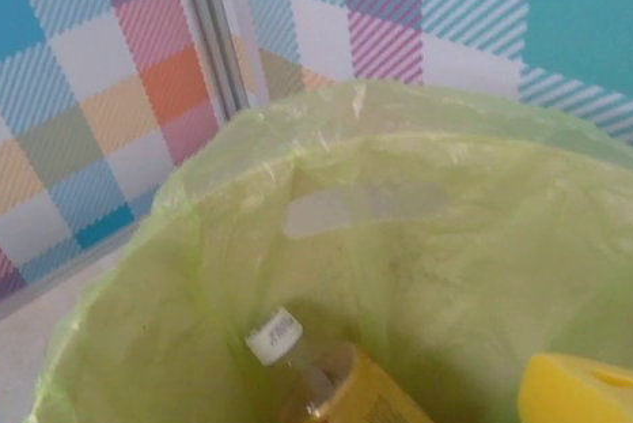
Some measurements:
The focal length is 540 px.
Tell me whether the yellow-green bag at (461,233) is left or right of the end effector.
a. left
b. right

b

How far ahead of the fingertips, along the approach axis, is the yellow-green bag?
a. 312 mm
b. 173 mm

b

